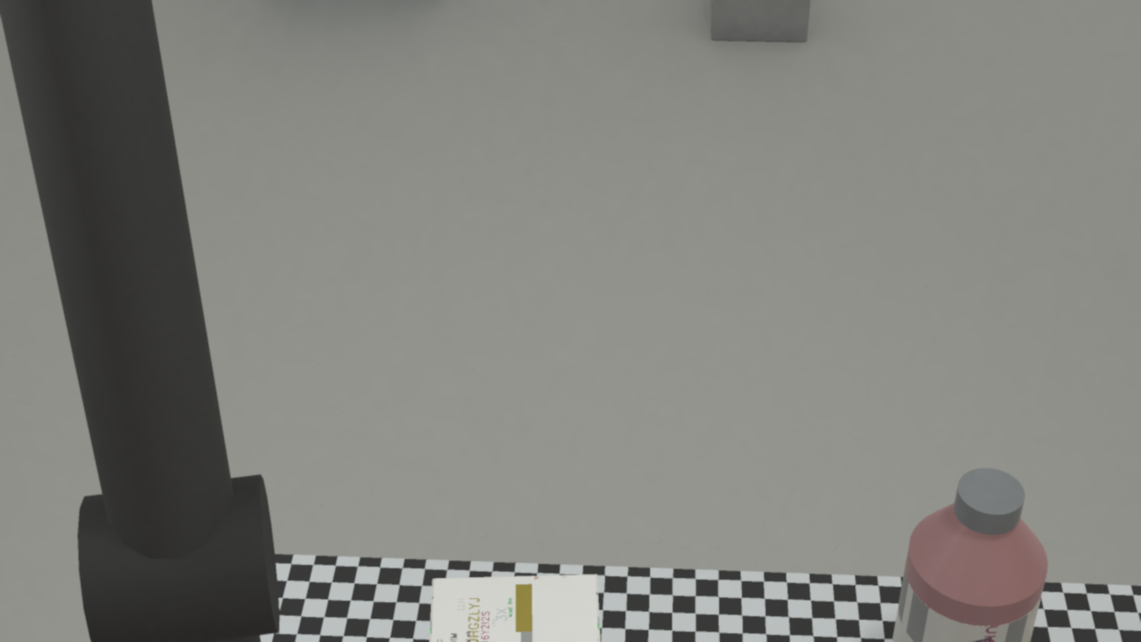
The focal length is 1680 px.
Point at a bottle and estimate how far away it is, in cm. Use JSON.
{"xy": [973, 568], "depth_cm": 76.4}
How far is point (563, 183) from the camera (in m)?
2.371
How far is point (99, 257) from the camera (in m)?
0.583
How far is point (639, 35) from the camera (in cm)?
269.4
